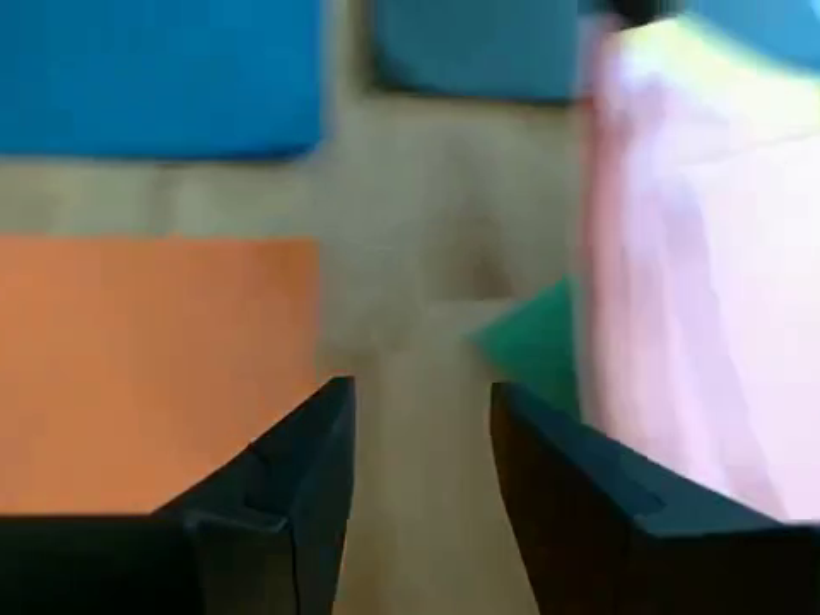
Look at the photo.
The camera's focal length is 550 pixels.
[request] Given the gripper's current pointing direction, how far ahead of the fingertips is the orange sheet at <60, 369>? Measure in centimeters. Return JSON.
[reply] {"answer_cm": 7}
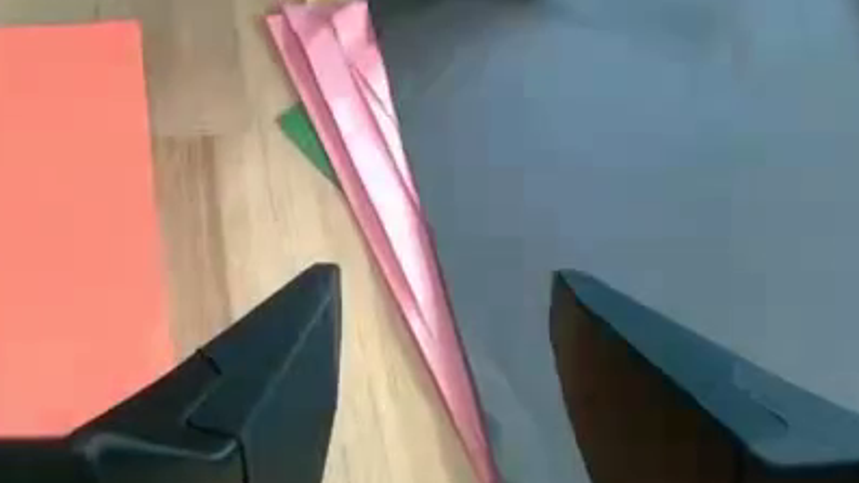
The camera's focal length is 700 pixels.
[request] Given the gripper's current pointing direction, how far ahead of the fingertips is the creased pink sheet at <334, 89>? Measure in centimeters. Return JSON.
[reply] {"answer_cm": 15}
